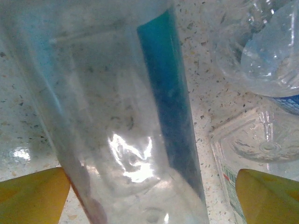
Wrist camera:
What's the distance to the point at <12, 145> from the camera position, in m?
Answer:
0.098 m
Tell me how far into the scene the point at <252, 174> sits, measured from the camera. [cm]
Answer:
8.0 cm
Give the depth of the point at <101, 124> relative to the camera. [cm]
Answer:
10.7 cm
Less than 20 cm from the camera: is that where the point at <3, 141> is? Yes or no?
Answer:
yes
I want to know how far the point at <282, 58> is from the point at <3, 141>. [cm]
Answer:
13.7 cm
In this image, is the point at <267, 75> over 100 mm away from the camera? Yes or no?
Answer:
no
